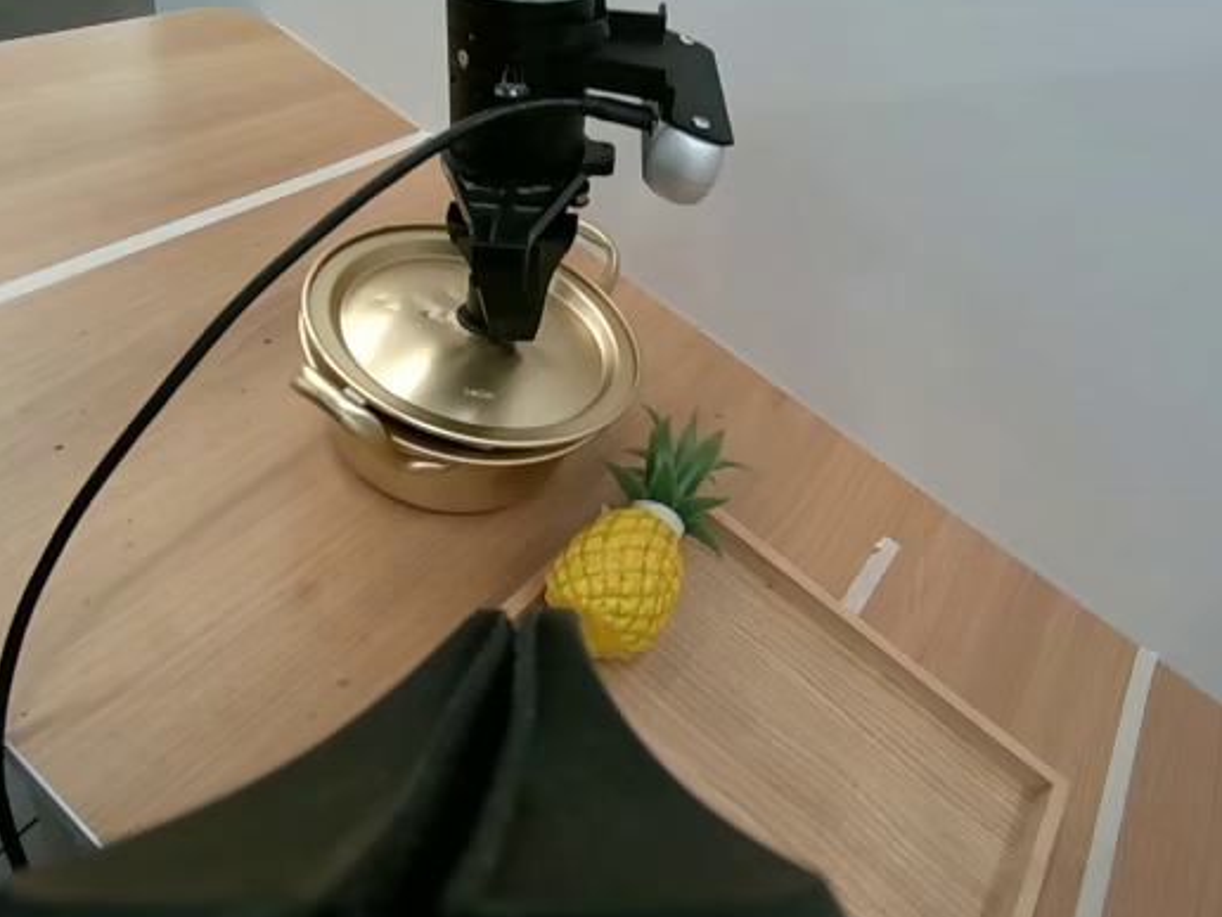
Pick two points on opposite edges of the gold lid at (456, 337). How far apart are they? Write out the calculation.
True span ≈ 16.9 cm
Endpoints: (303, 289), (633, 393)
Apparent span = √((633 − 303)² + (393 − 289)²) = 346 px
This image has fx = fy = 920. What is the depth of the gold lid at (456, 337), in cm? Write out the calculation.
Distance from the camera = focal length × true span ÷ apparent span = 920 × 16.9 ÷ 346 = 44.9 cm
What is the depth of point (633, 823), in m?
0.066
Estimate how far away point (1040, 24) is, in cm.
43.8
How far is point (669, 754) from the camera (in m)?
0.407
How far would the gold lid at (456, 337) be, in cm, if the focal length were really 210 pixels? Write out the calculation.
Distance from the camera = focal length × true span ÷ apparent span = 210 × 16.9 ÷ 346 = 10.3 cm
